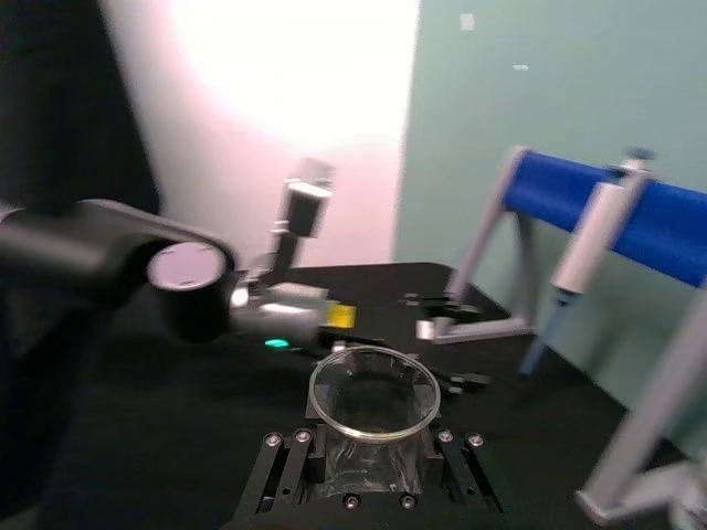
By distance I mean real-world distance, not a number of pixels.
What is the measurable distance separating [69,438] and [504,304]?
0.621 meters

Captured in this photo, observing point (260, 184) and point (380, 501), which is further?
point (260, 184)

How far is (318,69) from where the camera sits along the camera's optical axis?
0.951 metres

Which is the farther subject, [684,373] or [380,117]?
[380,117]

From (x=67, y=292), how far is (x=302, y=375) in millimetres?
258

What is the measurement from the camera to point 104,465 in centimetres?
38.2

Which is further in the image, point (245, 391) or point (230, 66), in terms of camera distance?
point (230, 66)

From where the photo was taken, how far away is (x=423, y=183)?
988 mm

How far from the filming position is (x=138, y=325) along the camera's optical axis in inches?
23.44

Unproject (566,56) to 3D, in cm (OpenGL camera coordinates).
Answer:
(28.7, 27.8, -57.4)

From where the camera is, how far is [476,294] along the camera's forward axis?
0.767 metres

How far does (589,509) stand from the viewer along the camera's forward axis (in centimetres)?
36.7

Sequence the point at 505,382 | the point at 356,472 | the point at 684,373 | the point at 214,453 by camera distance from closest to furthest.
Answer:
the point at 356,472
the point at 684,373
the point at 214,453
the point at 505,382

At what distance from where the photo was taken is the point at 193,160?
38.56 inches

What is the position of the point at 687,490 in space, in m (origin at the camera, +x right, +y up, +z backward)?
(0.276, -0.185, -0.354)

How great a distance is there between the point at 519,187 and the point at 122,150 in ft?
1.930

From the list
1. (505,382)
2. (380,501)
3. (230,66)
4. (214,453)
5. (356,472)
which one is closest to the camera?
(380,501)

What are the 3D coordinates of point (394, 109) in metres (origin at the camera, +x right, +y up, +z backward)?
(0.104, 0.368, -1.027)

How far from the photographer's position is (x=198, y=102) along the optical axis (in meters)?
0.929

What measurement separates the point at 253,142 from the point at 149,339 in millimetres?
568

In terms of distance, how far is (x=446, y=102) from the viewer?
868mm

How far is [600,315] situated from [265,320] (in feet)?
1.385

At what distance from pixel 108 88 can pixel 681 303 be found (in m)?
0.793
